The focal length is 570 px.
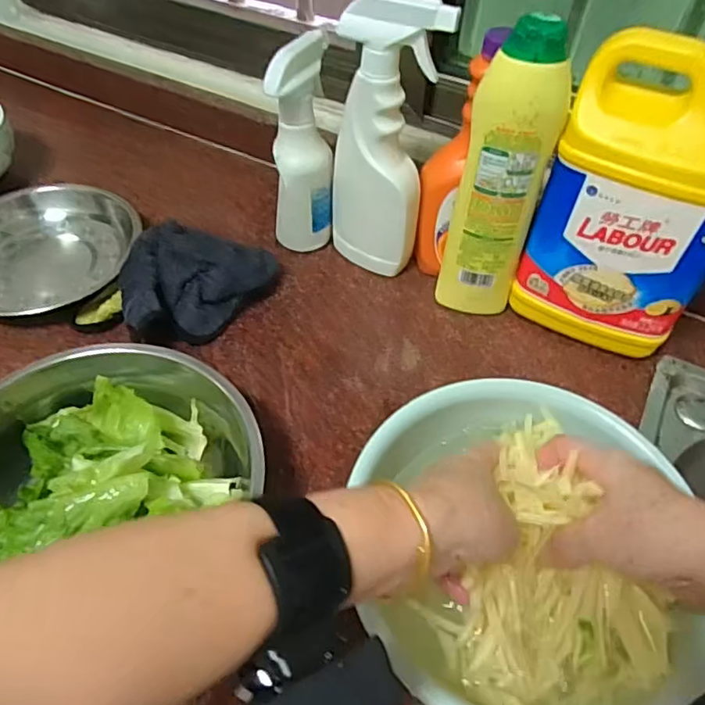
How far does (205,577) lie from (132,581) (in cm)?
2.6

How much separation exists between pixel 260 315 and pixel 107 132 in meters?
0.416

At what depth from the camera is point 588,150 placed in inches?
16.30

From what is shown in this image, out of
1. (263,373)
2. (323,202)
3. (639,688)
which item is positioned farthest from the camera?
(323,202)

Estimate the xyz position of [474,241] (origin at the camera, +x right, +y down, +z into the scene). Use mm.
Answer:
(105, -96, 496)

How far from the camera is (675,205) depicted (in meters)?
0.408

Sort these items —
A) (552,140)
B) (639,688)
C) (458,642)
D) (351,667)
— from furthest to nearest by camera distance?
(552,140) → (458,642) → (639,688) → (351,667)

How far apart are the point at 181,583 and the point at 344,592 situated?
0.239 ft

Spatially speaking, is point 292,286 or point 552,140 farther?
point 292,286

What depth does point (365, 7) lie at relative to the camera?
0.431 meters

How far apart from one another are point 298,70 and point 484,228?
208mm

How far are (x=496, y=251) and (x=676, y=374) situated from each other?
0.677ft

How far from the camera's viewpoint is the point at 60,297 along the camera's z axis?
0.578 m

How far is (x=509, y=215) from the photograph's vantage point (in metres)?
0.471

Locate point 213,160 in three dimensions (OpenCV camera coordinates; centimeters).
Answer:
(-17.5, -24.2, 72.3)

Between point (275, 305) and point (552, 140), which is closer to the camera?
point (552, 140)

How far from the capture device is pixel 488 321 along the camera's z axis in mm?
566

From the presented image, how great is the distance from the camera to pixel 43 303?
569mm

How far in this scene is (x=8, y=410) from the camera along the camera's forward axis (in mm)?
436

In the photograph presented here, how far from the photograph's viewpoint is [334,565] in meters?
0.223

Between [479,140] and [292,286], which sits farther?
[292,286]

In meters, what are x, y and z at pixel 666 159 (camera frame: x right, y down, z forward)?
(0.213, -0.131, 0.390)

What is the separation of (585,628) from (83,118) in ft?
2.777
